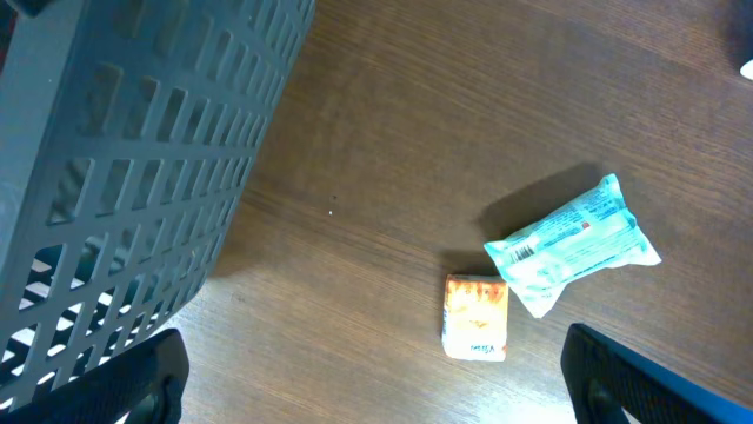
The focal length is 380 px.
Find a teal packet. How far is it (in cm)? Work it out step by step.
Pixel: (586, 239)
Opposite edges: (509, 285), (634, 218)
Apparent size = sqrt((634 - 509)^2 + (285 - 218)^2) = 142 px
Real size ≈ 11.5 cm
Distance from the camera = focal length * real size / apparent size = 380 * 11.5 / 142 = 30.8 cm
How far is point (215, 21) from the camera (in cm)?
18.2
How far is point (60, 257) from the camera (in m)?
0.152
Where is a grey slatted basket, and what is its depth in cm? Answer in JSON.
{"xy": [142, 80], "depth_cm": 15.5}
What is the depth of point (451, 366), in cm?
37.8
